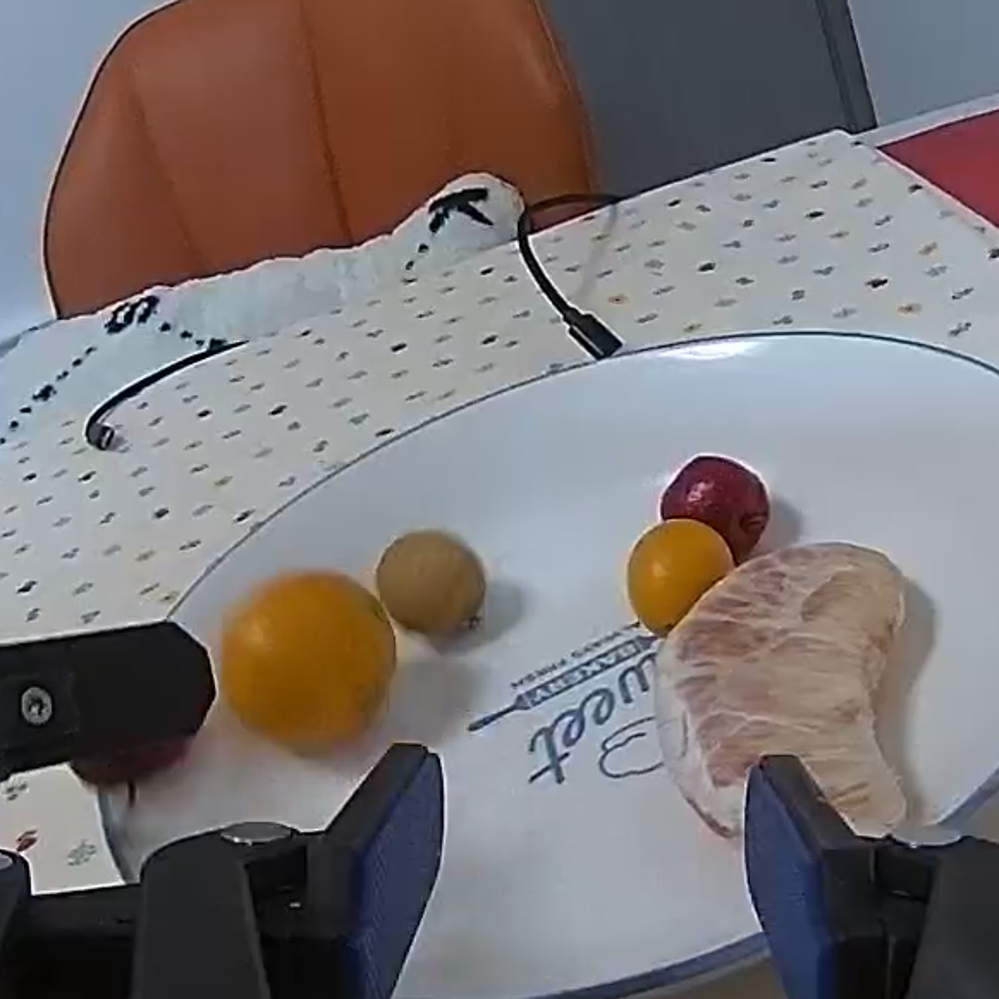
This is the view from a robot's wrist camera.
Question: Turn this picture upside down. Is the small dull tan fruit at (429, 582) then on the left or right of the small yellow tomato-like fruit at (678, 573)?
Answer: right

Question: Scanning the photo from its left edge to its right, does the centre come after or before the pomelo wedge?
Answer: before

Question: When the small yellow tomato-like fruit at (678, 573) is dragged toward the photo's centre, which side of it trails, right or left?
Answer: right

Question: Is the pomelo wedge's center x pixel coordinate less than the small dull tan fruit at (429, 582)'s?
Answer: no

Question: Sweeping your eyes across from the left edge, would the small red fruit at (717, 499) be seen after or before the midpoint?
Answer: after

